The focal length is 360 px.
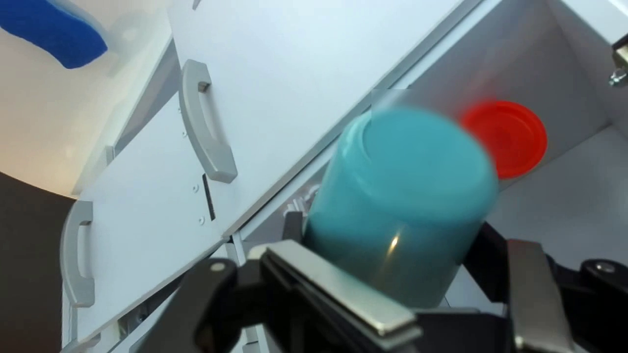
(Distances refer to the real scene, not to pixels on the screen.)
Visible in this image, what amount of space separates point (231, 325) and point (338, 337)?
0.136 ft

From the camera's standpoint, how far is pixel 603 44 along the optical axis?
0.142 m

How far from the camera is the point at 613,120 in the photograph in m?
0.324

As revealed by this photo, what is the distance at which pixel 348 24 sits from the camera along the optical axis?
0.211 metres

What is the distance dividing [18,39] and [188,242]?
0.380 metres

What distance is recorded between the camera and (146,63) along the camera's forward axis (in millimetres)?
510

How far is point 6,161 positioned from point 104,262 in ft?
1.220

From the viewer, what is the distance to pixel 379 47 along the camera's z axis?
7.57 inches

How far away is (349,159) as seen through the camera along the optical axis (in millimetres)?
123

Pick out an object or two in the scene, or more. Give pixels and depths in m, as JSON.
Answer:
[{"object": "teal cup", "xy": [407, 196], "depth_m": 0.113}]

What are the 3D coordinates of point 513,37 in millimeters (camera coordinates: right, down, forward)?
(102, -73, 187)

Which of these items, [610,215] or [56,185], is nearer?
[610,215]

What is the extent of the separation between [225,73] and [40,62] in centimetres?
34.9

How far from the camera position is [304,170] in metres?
0.240

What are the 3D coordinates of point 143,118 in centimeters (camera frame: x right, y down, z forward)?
(-25.5, -8.8, 53.0)

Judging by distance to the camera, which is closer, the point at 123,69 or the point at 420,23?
the point at 420,23

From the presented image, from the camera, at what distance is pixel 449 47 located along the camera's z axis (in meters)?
0.178

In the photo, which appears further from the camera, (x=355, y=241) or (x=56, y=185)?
(x=56, y=185)
